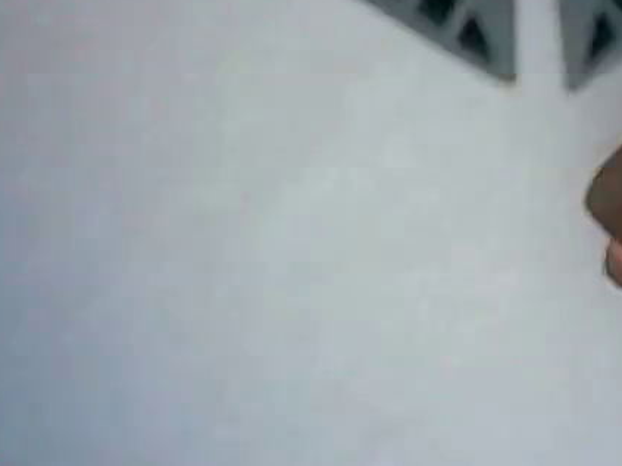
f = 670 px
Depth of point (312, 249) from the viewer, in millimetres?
168 millimetres
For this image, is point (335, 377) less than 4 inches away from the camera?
No
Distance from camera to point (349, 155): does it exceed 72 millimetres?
Yes
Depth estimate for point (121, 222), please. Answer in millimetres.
168 millimetres
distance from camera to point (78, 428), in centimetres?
15.6 centimetres
